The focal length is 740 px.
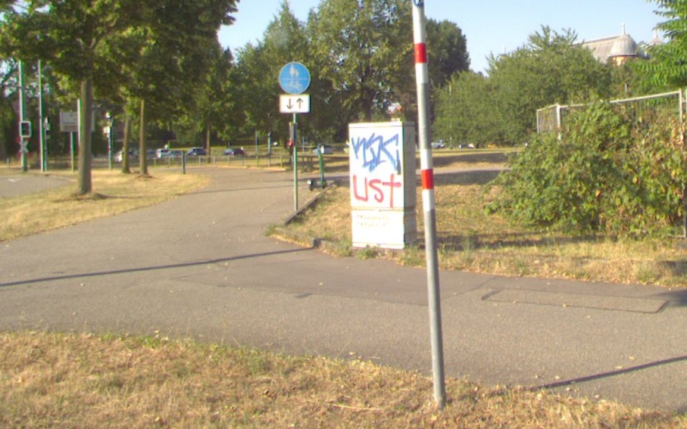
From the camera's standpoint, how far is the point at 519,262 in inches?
300

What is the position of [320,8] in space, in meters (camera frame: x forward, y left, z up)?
(32.58, 0.96, 8.70)

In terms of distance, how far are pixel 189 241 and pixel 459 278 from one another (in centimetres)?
525

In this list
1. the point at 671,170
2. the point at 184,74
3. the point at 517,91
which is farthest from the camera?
the point at 517,91

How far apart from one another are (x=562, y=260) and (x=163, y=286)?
4.06 metres

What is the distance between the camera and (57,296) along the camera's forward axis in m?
7.90

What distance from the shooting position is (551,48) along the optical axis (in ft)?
196

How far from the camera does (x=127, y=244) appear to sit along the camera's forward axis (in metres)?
11.5

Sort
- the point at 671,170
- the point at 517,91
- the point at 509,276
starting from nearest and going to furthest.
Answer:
the point at 509,276, the point at 671,170, the point at 517,91

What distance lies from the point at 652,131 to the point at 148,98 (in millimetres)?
24570

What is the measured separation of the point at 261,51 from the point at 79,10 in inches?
868

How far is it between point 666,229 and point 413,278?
3.64 metres

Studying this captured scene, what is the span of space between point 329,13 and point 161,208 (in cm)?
1575

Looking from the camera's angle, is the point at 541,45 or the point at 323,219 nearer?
the point at 323,219

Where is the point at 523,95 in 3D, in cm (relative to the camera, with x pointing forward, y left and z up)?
(5956, -1480, 937)

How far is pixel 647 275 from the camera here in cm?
681

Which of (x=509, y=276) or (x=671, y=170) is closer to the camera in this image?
(x=509, y=276)

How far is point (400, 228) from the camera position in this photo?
8762mm

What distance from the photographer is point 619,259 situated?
23.9 feet

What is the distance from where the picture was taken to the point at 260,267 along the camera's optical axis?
873 centimetres

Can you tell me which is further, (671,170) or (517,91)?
(517,91)

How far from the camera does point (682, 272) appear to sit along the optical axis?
6.74 m

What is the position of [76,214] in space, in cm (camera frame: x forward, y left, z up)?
(1675, 558, 4)
